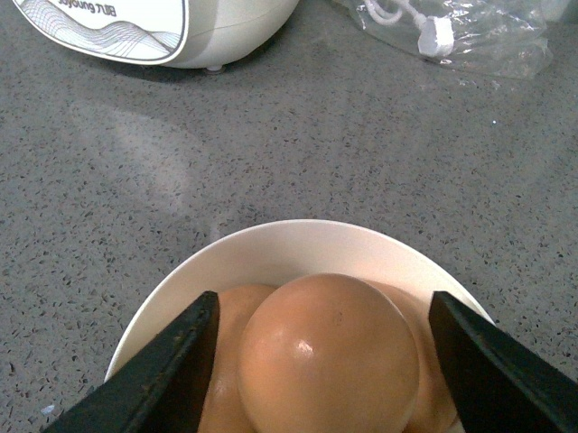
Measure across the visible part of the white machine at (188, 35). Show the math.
Real size ~ 16.6 cm
Endpoints: (44, 35), (272, 35)
Apparent size = 272 - 44 = 228 px
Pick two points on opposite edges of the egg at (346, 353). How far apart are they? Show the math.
Real size ~ 3.7 cm
Endpoints: (239, 353), (416, 353)
Apparent size = 416 - 239 = 177 px
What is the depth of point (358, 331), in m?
0.069
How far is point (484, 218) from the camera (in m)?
0.201
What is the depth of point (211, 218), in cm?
19.2
